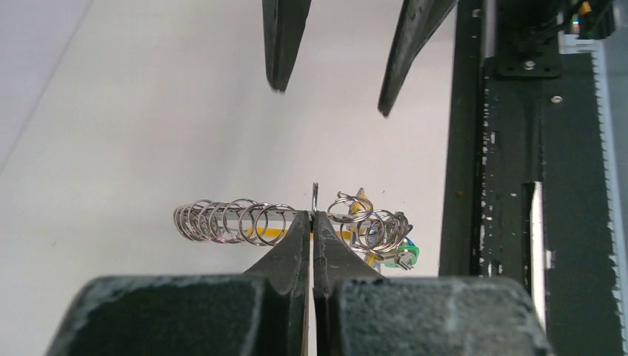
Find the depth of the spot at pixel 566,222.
The depth is 32.6 cm.

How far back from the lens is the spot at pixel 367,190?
It's roughly 38.8 cm from the lens.

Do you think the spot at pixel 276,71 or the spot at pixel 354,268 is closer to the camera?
The spot at pixel 354,268 sits closer.

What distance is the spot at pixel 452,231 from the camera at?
Maybe 35.6 cm.

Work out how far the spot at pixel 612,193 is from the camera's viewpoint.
32.7 cm or so.

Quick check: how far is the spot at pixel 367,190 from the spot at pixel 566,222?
20.8 cm

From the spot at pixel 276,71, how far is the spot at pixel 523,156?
It comes to 34.3 cm.

